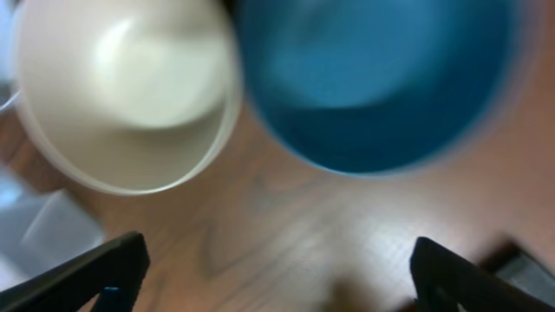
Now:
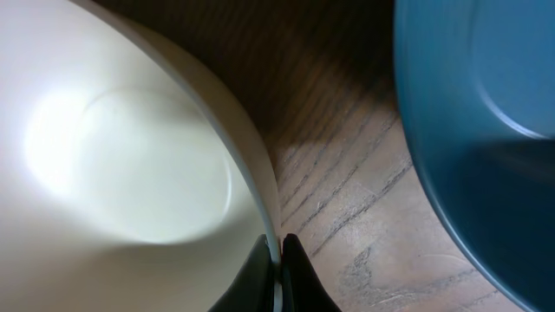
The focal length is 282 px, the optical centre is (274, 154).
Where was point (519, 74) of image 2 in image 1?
[318, 81]
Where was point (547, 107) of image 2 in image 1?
[330, 96]
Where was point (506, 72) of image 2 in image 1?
[313, 79]
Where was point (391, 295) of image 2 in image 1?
[271, 200]
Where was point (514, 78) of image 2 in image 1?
[316, 82]
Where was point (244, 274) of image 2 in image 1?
on the gripper
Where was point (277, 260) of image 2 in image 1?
on the gripper
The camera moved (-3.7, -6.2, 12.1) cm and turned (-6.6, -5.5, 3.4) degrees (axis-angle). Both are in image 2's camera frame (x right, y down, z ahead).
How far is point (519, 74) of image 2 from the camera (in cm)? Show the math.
Same point in image 1: (318, 81)
Lens distortion: small
Without the rotation = (318, 81) rotated by (6.6, 5.5, -3.4) degrees = (343, 40)
Disparity in x = 343 - 519 = -176 px
Pixels from centre = 343 - 274 = 69 px
Depth = (focal length · move right - pixels from centre · move ahead) / disparity = (282 · (-3.7) - 69 · 12.1) / (-176) = (-1043.4 - 834.9) / (-176) = -1878.3 / (-176) = 10.7 cm
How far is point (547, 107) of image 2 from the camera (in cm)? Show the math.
Same point in image 1: (330, 96)
Lens distortion: small
Without the rotation = (330, 96) rotated by (6.6, 5.5, -3.4) degrees = (356, 55)
Disparity in x = 356 - 547 = -191 px
Pixels from centre = 356 - 274 = 82 px
Depth = (focal length · move right - pixels from centre · move ahead) / disparity = (282 · (-3.7) - 82 · 12.1) / (-191) = (-1043.4 - 992.2) / (-191) = -2035.6 / (-191) = 10.7 cm
